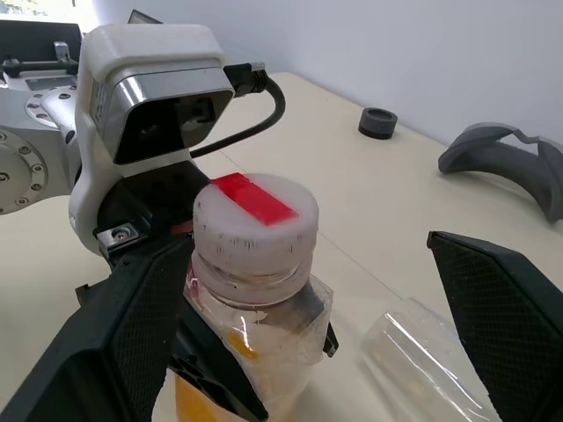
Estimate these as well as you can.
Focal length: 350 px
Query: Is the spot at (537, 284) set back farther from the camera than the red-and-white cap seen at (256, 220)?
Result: no
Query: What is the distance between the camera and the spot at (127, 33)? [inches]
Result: 4.2 inches
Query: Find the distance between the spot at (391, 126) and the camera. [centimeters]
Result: 62.5 centimeters
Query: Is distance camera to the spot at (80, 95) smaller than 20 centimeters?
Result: yes
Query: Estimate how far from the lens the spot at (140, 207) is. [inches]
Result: 5.5 inches
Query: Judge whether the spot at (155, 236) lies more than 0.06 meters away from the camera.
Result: yes
